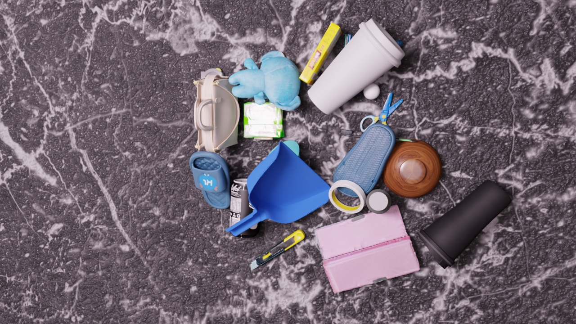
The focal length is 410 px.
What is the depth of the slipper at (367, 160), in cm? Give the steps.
Opposite edges: (391, 128), (342, 193)
Physical size parallel to the image plane: about 20.0 cm
Size in pixels = sqrt((391 - 342)^2 + (193 - 128)^2) = 81 px
Distance = focal length * physical size / size in pixels = 410 * 20.0 / 81 = 101.2 cm
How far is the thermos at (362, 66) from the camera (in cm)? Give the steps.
Opposite edges: (317, 107), (389, 34)
Physical size parallel to the image plane: about 24.4 cm
Size in pixels = sqrt((389 - 317)^2 + (107 - 34)^2) = 103 px
Distance = focal length * physical size / size in pixels = 410 * 24.4 / 103 = 97.1 cm
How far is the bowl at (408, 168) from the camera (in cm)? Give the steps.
Opposite edges: (383, 171), (441, 171)
Physical size parallel to the image plane: about 14.0 cm
Size in pixels = 441 - 383 = 58 px
Distance = focal length * physical size / size in pixels = 410 * 14.0 / 58 = 99.0 cm
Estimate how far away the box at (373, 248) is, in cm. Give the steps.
Opposite edges: (322, 262), (409, 236)
Physical size parallel to the image plane: about 23.2 cm
Size in pixels = sqrt((409 - 322)^2 + (262 - 236)^2) = 91 px
Distance = focal length * physical size / size in pixels = 410 * 23.2 / 91 = 104.5 cm
